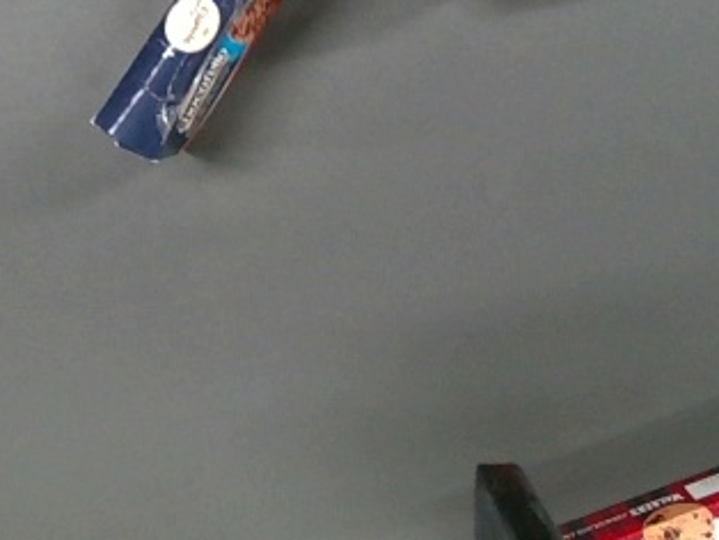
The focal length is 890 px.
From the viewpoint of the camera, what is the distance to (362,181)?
22.26 inches

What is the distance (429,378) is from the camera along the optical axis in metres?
0.59

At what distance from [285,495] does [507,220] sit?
0.764 ft

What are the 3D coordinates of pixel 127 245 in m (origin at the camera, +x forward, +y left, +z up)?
(0.562, 0.150, 0.016)

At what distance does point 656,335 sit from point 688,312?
0.03 metres

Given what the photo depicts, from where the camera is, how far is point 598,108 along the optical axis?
0.56 meters

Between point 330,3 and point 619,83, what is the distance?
0.19 m

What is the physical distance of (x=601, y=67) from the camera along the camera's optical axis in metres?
0.56

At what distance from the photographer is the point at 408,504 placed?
61.1cm

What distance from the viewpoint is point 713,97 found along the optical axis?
56.7cm

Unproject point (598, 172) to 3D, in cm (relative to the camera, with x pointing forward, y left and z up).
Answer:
(57.4, -15.0, 6.3)

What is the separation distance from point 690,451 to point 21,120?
48.2 cm

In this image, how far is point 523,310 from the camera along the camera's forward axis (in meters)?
0.59

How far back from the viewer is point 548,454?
23.99 inches

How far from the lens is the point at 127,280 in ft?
1.86

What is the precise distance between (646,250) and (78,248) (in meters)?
0.36

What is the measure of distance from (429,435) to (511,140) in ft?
0.66

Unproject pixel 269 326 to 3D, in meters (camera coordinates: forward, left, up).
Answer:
(0.580, 0.060, -0.035)
